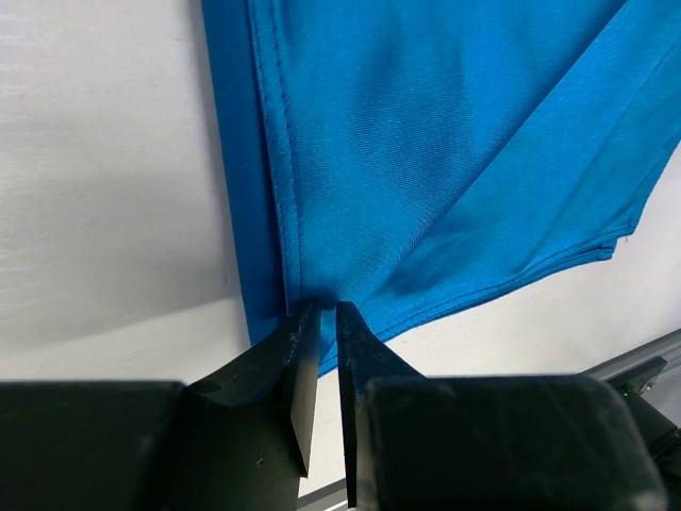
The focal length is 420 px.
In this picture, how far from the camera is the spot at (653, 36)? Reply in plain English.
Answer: Maybe 17.3cm.
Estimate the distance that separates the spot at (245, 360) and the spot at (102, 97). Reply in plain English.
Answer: Around 7.2cm, point to point.
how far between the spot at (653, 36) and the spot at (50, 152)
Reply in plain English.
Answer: Roughly 22.4cm in a straight line.
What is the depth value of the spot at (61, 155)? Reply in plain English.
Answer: Approximately 10.2cm.
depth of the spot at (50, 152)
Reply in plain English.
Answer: Its depth is about 10.1cm.
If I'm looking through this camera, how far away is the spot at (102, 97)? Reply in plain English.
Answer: About 9.9cm.
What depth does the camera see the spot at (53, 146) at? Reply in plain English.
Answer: I'd say 10.1cm.
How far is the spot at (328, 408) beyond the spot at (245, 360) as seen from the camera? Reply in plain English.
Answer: The spot at (328, 408) is farther by 13.5cm.
